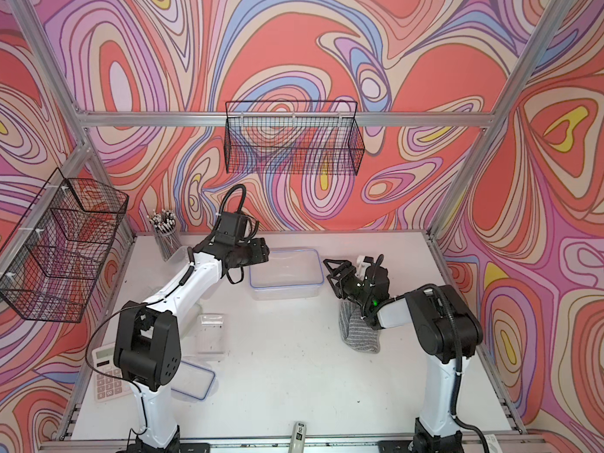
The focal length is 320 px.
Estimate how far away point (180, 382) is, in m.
0.863
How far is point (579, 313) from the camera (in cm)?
67.8
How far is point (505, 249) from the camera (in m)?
0.881
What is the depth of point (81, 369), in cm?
93.6
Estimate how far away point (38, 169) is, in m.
0.781
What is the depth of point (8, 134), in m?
0.686
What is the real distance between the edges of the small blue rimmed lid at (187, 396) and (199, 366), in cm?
7.9
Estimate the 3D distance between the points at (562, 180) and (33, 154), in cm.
122.6
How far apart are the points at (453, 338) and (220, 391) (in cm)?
58.5
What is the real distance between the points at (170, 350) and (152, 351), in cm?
2.7
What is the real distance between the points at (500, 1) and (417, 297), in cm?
72.0
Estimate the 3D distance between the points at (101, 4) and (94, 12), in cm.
2.6
